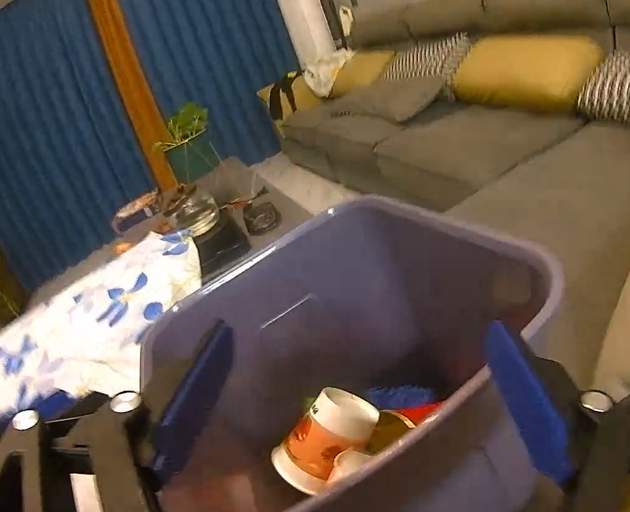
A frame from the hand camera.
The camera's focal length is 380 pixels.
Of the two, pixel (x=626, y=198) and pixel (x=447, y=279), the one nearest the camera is pixel (x=447, y=279).
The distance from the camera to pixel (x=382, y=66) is 204.5 cm.
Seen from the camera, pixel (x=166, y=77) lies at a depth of 279.1 cm.
